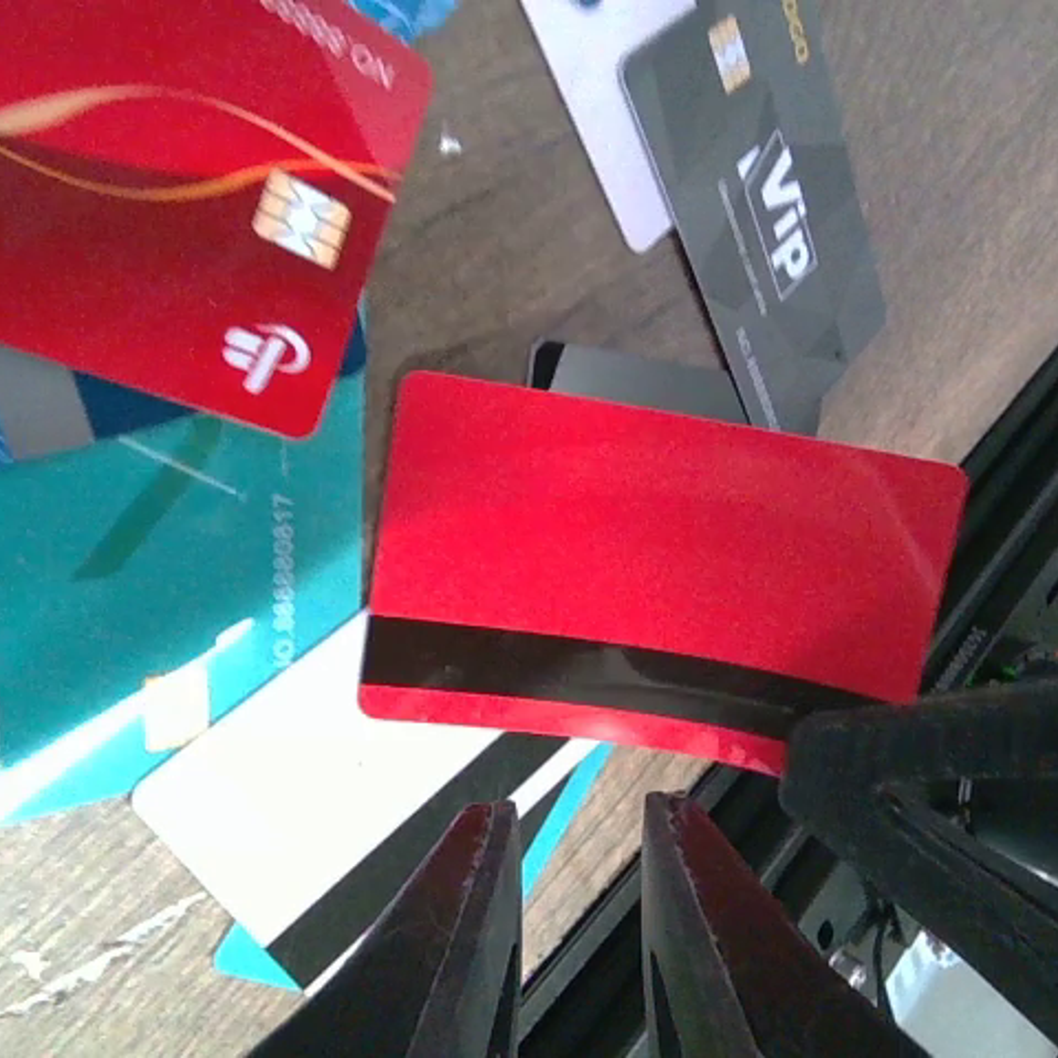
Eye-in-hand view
Prompt: If the photo were cut along a vertical line running between the white card near (585, 38) and the teal card near (120, 585), which piece would hold the white card near (585, 38), the left or right one?
Response: right

Prompt: Treating the picture as a map oriented with north at the top, which is further south: the teal card near (120, 585) or the black VIP card near (728, 89)?
Response: the teal card

Prompt: If a flash went off at the camera, which object would its light reach last, the black VIP card near (728, 89) or the teal card near (120, 585)?
Response: the black VIP card

Prompt: Sweeping your eyes right to left across the picture, which one do you see second, the teal card near (120, 585) or the black VIP card near (728, 89)?
Response: the teal card

Prompt: If the photo were rotated 90 degrees clockwise, which would be further left: the black VIP card near (728, 89) or the red chip card near (600, 571)?
Response: the red chip card

Prompt: If the items were listed from top to bottom as they appear in the image, would the white card near (585, 38) come after the teal card near (120, 585)?
Response: no

